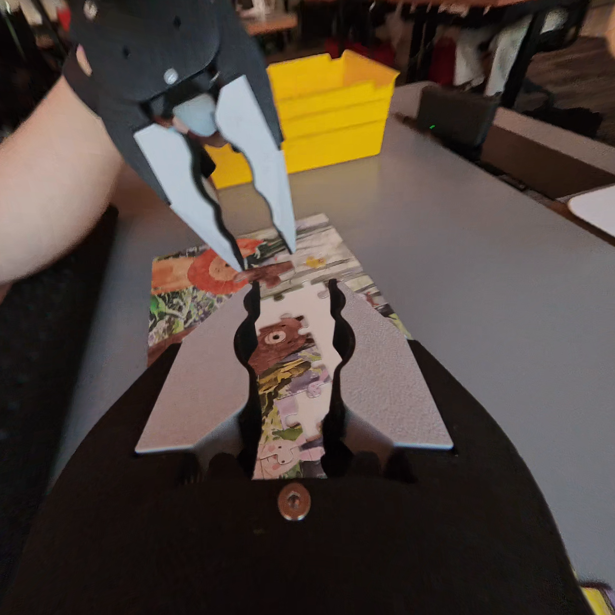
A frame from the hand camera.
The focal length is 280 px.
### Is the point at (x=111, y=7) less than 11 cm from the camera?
no

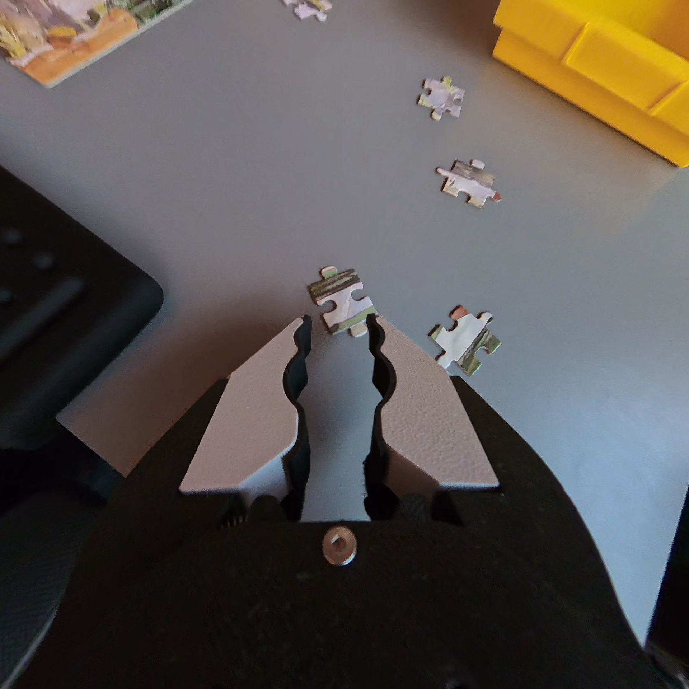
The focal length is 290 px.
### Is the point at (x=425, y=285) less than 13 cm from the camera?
no

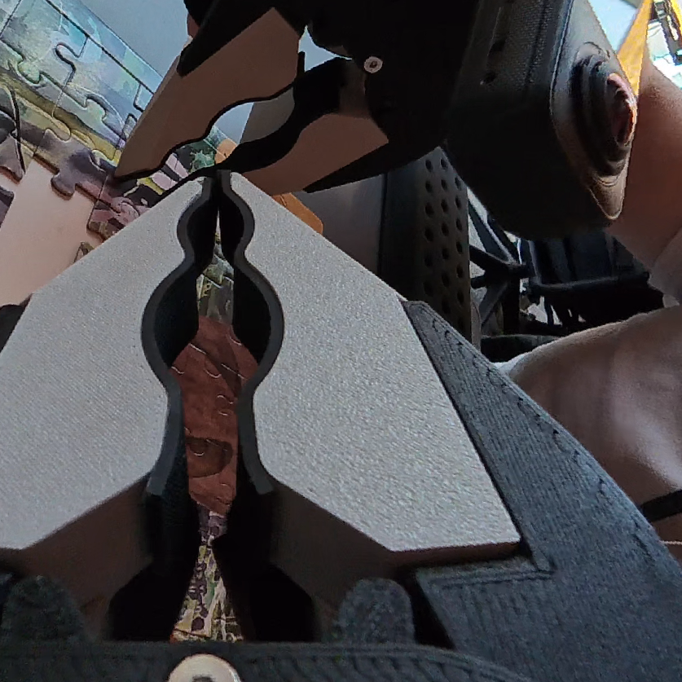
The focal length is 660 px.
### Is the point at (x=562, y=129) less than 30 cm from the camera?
yes

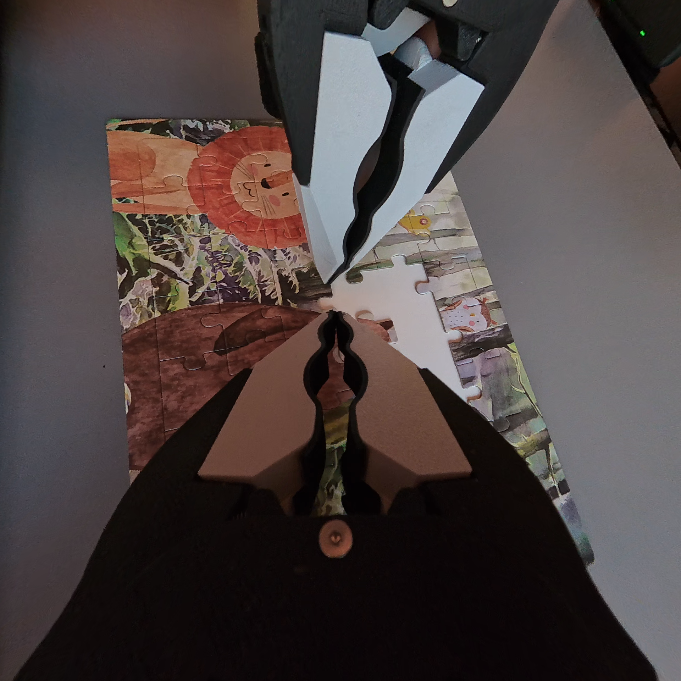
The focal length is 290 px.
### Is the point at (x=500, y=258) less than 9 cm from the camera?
no

